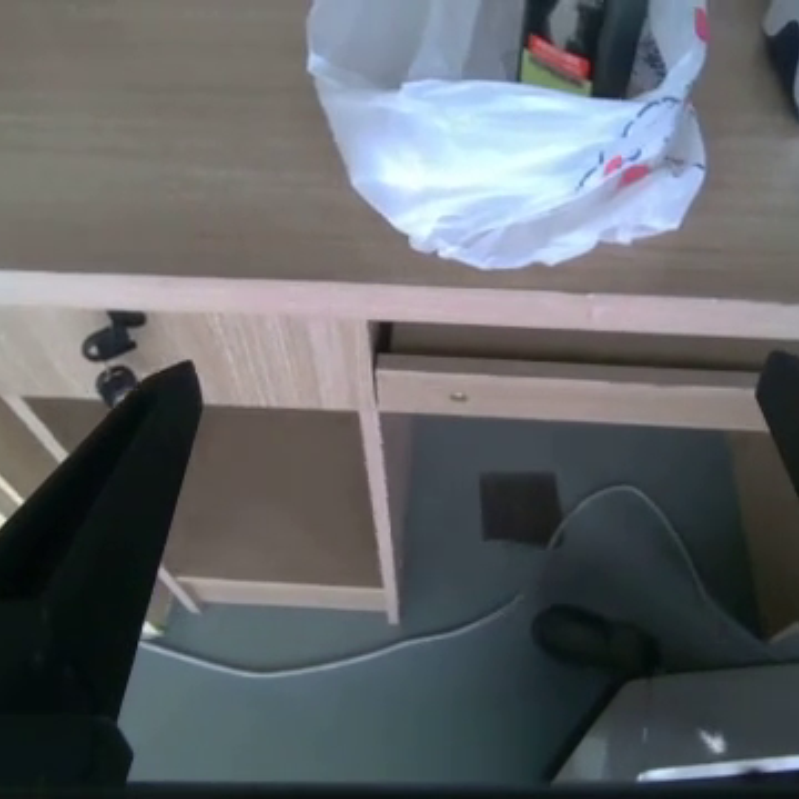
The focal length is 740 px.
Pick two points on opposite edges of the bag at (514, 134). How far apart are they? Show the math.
Actual size: about 19.9 cm
Endpoints: (334, 134), (700, 134)
Size in the image = 700 - 334 = 366 px
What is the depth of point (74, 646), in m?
0.086
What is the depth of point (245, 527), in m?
0.949
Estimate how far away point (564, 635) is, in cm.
95.1
